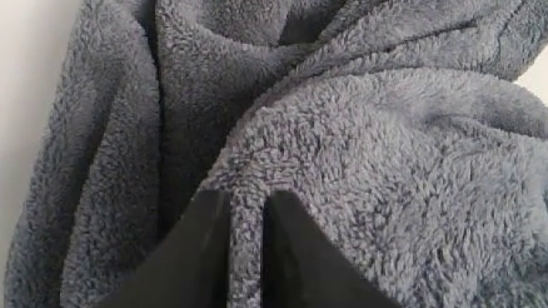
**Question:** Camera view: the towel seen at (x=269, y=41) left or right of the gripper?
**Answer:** Right, judging by the image.

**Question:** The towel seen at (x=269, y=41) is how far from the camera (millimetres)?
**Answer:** 275 millimetres, roughly.

